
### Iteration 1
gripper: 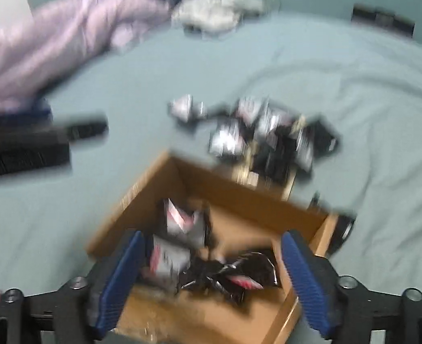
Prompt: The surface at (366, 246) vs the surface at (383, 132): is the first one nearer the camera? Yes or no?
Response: Yes.

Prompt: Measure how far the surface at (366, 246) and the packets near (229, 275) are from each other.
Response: ~6.2 inches.

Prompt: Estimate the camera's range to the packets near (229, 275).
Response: ~8.4 inches.


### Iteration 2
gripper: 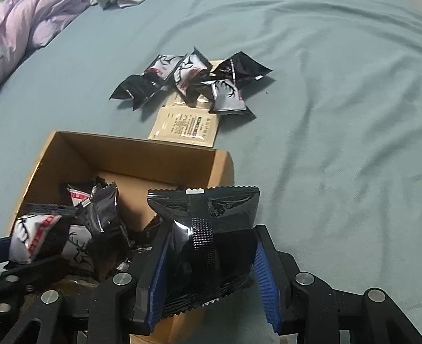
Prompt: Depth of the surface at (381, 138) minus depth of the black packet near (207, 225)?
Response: ~4.8 inches.

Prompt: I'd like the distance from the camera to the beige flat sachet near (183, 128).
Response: ~10.9 inches.

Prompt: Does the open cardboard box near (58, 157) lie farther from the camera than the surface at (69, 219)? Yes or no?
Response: Yes.

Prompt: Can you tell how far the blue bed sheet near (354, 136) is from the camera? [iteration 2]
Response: ~9.3 inches.

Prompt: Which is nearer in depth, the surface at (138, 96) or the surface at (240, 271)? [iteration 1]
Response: The surface at (240, 271).

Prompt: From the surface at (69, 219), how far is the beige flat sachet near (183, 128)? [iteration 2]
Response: ~6.4 inches.

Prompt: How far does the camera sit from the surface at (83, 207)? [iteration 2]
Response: ~6.7 inches.

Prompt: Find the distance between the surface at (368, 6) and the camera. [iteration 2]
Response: ~14.8 inches.

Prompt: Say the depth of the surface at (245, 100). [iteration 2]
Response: ~11.3 inches.

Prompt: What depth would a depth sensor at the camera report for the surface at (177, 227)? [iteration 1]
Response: ~9.6 inches.

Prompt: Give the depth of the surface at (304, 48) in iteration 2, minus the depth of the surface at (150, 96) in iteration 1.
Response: -5.7 inches.

